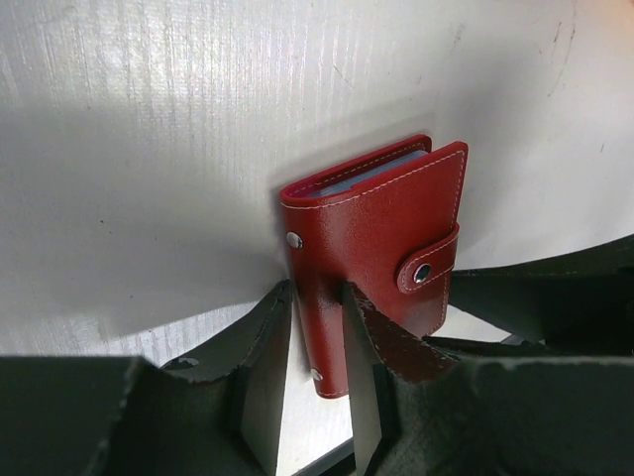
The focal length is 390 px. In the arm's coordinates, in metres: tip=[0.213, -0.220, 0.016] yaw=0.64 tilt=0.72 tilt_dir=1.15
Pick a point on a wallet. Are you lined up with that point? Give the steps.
Wallet: at (370, 220)
Spot straight below the gripper: (315, 288)
Offset right in the picture ≈ 0.019 m
Offset up in the picture ≈ 0.027 m
Picture right, in the arm's axes = (cos(yaw), sin(yaw)) = (cos(0.64), sin(0.64)) = (0.802, 0.597)
Picture up, in the arm's axes = (-sin(yaw), cos(yaw)) = (-0.597, 0.802)
Move = offset right × picture right + offset up × picture up = 0.019 × (0.802, 0.597) + 0.027 × (-0.597, 0.802) = (-0.001, 0.033) m
Goal = tip + move = (0.213, -0.220) + (-0.001, 0.033) = (0.212, -0.187) m
Distance to move = √((-0.001)² + 0.033²) = 0.033 m
Lined up (within 0.02 m)? 0.033 ≥ 0.02, so no
